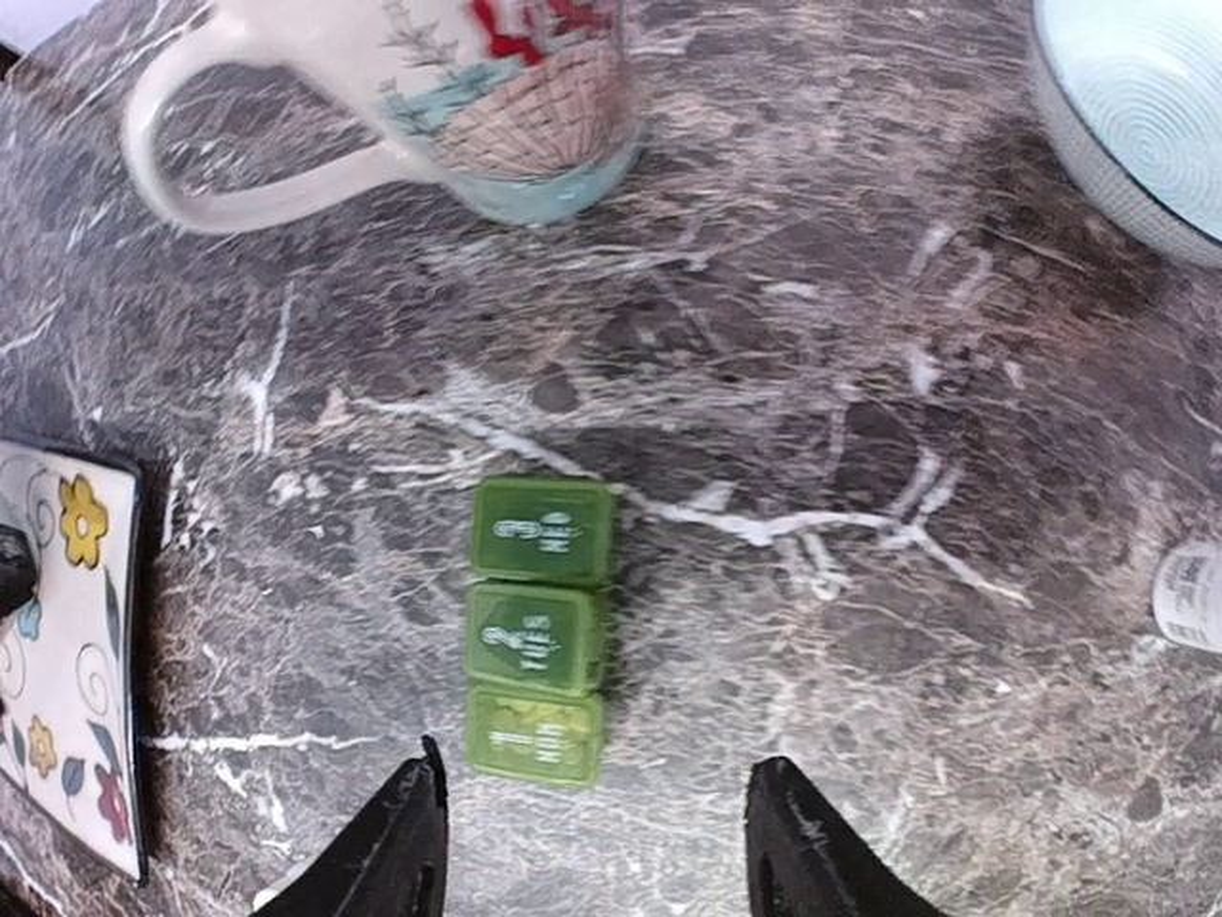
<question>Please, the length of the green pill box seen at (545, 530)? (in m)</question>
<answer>0.039 m</answer>
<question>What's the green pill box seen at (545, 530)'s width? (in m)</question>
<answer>0.027 m</answer>
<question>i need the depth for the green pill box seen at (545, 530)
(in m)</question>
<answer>0.176 m</answer>
